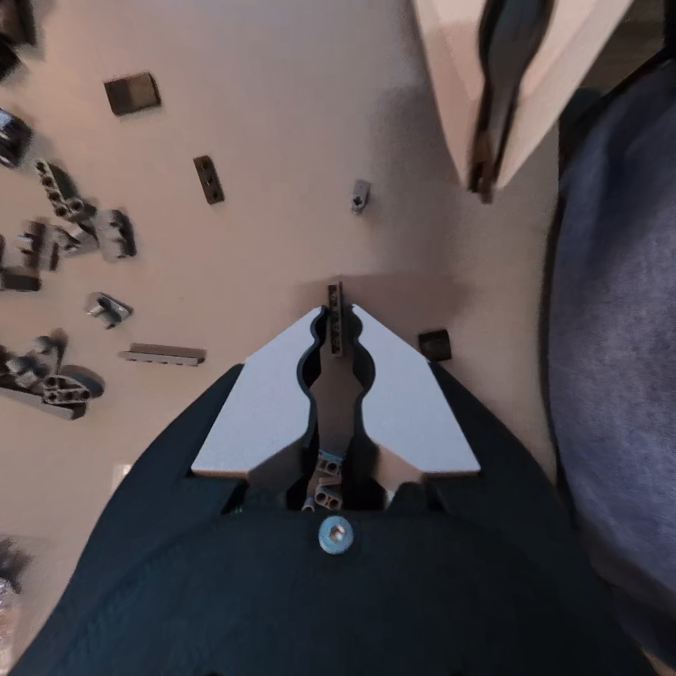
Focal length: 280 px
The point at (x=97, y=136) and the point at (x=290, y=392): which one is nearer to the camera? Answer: The point at (x=290, y=392).
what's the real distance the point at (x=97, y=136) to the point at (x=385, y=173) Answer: Approximately 15.4 cm.
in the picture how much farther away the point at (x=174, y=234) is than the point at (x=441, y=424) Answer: Approximately 8.0 cm.
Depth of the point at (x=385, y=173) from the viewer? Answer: Approximately 15.7 cm.
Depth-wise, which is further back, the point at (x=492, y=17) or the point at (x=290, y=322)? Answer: The point at (x=290, y=322).
